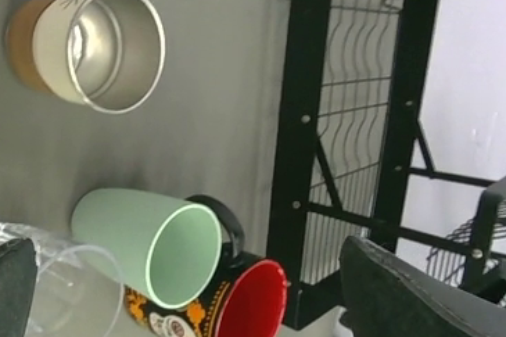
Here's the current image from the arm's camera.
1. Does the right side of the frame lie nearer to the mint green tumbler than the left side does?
no
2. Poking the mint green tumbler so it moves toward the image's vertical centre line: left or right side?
left
